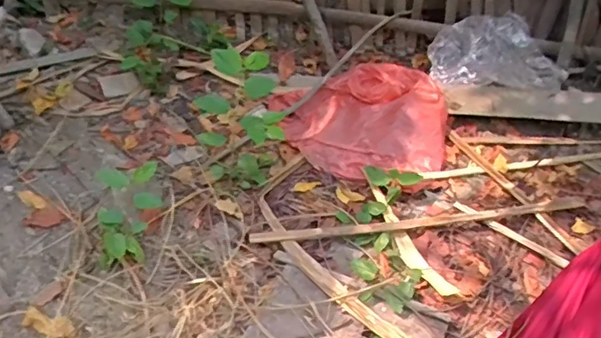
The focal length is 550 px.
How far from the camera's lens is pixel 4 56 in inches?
49.28

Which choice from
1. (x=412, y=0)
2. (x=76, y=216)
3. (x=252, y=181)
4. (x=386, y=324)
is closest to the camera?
(x=386, y=324)

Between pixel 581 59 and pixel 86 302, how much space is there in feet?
4.34

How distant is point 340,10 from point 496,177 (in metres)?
0.58

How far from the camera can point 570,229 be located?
110.6 cm

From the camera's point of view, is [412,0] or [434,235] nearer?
[434,235]

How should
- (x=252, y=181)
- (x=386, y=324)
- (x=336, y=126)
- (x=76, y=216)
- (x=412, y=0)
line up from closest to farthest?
(x=386, y=324), (x=76, y=216), (x=252, y=181), (x=336, y=126), (x=412, y=0)

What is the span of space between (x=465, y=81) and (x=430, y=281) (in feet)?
1.64

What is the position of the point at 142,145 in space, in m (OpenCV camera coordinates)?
(-0.339, -0.049, 1.185)

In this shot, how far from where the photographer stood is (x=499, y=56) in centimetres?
128.5

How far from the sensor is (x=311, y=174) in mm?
1143

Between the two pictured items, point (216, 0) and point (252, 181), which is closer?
point (252, 181)

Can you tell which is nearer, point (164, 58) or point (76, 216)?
point (76, 216)

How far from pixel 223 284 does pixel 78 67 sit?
69.5cm

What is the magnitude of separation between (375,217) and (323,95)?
35.7 centimetres

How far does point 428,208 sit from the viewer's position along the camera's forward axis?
1117 mm

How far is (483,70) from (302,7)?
45.8 centimetres

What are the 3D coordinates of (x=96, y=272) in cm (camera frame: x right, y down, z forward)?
(-34.2, 17.5, 92.3)

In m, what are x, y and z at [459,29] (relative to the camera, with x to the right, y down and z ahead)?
(0.378, -0.332, 1.304)

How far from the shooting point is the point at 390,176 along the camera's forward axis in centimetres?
110.0

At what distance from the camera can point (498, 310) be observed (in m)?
0.94

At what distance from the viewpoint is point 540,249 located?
1.04 metres

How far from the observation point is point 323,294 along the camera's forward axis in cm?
90.9
